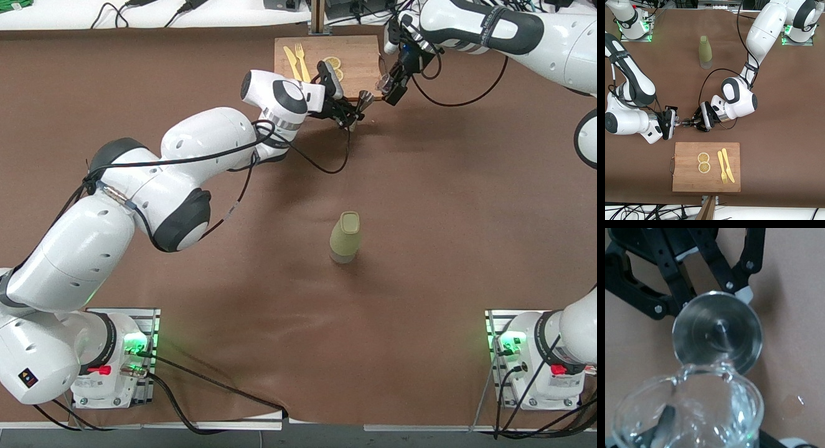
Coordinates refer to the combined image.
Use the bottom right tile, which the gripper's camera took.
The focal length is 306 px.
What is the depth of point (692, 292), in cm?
19.4
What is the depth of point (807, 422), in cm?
24.8
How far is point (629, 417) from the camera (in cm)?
12.5
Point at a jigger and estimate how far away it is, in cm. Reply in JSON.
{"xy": [717, 334], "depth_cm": 17.7}
